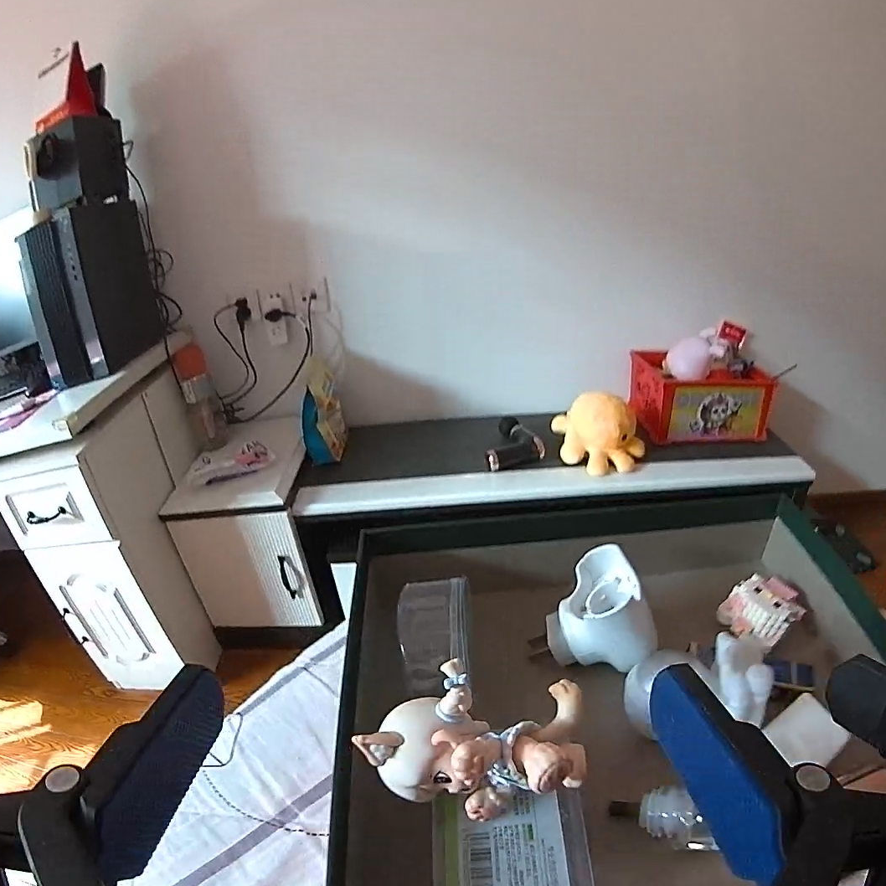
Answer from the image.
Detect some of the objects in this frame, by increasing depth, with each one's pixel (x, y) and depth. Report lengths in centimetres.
- small glass bottle: [670, 812], 16.8 cm
- white plastic device: [607, 618], 23.0 cm
- clear plastic box: [433, 618], 23.4 cm
- black computer tower: [91, 296], 75.7 cm
- orange octopus plush: [600, 427], 97.3 cm
- red toy box: [723, 406], 102.1 cm

